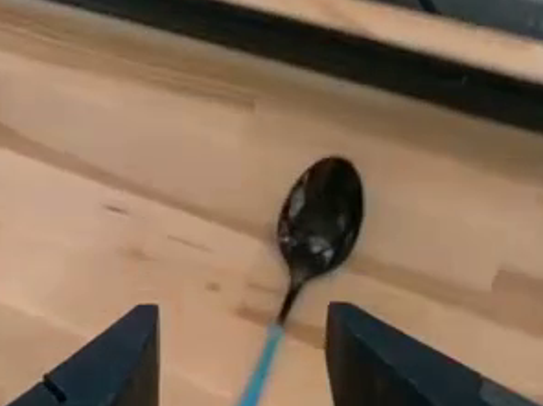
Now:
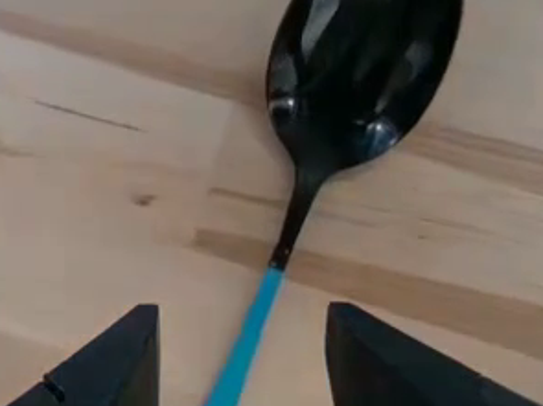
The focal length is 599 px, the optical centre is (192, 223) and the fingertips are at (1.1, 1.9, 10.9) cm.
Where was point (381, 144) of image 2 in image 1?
[331, 262]
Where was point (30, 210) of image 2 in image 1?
[152, 289]
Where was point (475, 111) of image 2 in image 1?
[382, 249]
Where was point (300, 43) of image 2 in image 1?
[289, 214]
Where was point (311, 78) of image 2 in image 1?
[295, 229]
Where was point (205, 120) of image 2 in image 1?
[245, 247]
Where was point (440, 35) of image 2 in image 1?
[352, 213]
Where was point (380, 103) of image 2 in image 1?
[328, 243]
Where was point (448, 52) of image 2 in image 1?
[359, 221]
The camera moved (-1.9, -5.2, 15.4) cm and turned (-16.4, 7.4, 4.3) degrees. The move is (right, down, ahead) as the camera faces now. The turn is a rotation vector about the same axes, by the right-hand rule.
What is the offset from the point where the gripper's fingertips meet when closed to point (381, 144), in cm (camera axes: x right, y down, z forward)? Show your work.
In image 1: (331, 262)
Lens distortion: small
Without the rotation = (331, 262) rotated by (16.4, -7.4, -4.3) degrees = (249, 81)
Parallax in x = 249 − 381 = -132 px
Pixels from centre = 249 − 192 = 57 px
Depth = (focal length × move right − pixels from centre × move ahead) ÷ parallax = (599 × (-1.9) − 57 × 15.4) ÷ (-132) = (-1138.1 − 877.8) ÷ (-132) = -2015.9 ÷ (-132) = 15.3 cm
Right of the camera = (x − centre x) × depth ÷ focal length = (381 − 192) × 15.3 ÷ 599 = 4.8 cm
Down from the camera = (y − centre y) × depth ÷ focal length = (144 − 223) × 15.3 ÷ 599 = -2.0 cm
From the fingertips = (right, down, depth) − fingertips = (4.8, -2.0, 15.3) − (1.1, 1.9, 10.9) = (3.7, -3.9, 4.4) cm
Between the fingers? no
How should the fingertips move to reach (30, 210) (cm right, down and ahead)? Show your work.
In image 1: (152, 289)
Lens distortion: small
Without the rotation = (152, 289) rotated by (16.4, -7.4, -4.3) degrees = (71, 122)
Parallax in y = 122 − 210 = -88 px
Pixels from centre = 122 − 223 = -101 px
Depth = (focal length × move down − pixels from centre × move ahead) ÷ parallax = (599 × (-5.2) − (-101) × 15.4) ÷ (-88) = (-3114.8 − (-1555.4)) ÷ (-88) = -1559.4 ÷ (-88) = 17.7 cm
Right of the camera = (x − centre x) × depth ÷ focal length = (30 − 192) × 17.7 ÷ 599 = -4.8 cm
Down from the camera = (y − centre y) × depth ÷ focal length = (210 − 223) × 17.7 ÷ 599 = -0.4 cm
From the fingertips = (right, down, depth) − fingertips = (-4.8, -0.4, 17.7) − (1.1, 1.9, 10.9) = (-5.9, -2.3, 6.8) cm
Between the fingers? no
